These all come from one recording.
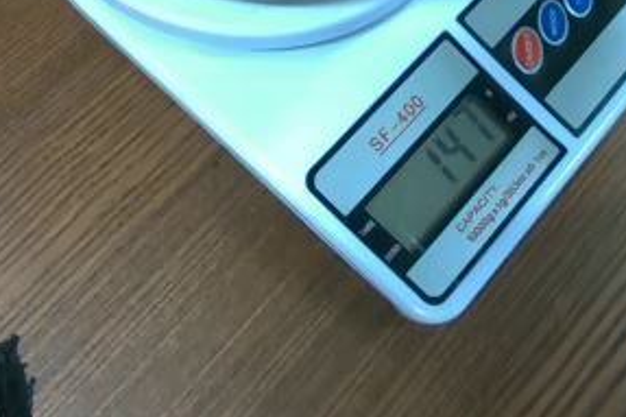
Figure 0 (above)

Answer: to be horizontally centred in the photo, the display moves left.
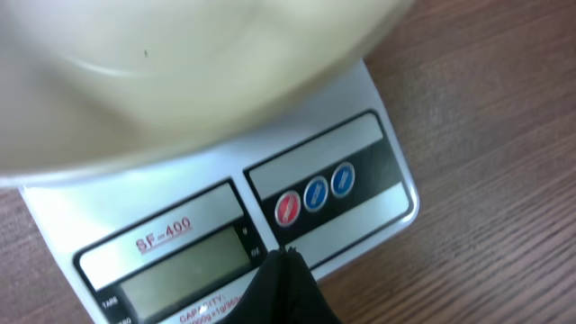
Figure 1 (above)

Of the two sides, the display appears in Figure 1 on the left.
